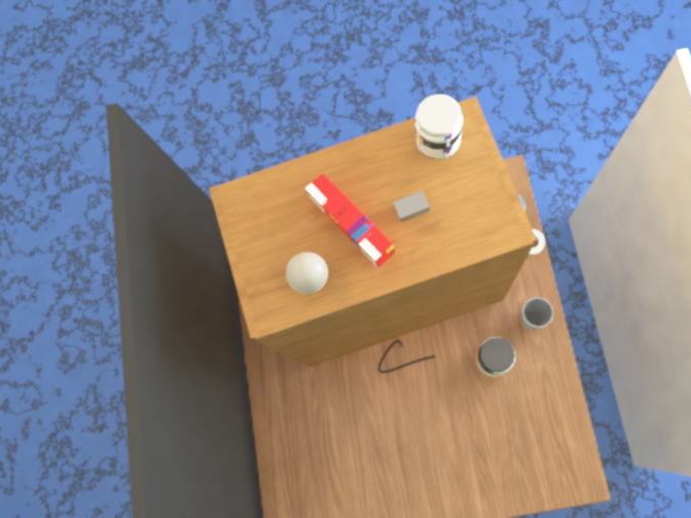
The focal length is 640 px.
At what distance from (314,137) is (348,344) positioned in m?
1.237

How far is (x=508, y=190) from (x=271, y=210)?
395mm

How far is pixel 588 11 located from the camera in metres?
2.403

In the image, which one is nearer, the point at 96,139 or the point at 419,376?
the point at 419,376

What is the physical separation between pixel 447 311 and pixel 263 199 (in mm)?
506

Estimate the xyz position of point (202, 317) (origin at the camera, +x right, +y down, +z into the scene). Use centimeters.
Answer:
(-29.3, 11.9, 132.7)

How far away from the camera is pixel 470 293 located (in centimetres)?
125.6

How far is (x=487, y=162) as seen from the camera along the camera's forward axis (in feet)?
3.472

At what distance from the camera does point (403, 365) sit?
57.59 inches

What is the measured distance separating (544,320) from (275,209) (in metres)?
0.683

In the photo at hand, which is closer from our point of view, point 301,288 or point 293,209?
point 301,288

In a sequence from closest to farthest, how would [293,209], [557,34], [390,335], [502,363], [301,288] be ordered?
[301,288], [293,209], [502,363], [390,335], [557,34]

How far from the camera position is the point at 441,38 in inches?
96.70

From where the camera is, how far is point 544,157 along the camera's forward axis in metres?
2.279

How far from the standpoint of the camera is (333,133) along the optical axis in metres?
2.414

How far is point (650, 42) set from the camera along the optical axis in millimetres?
2338

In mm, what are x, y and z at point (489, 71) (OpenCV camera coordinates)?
(544, -707, 2394)
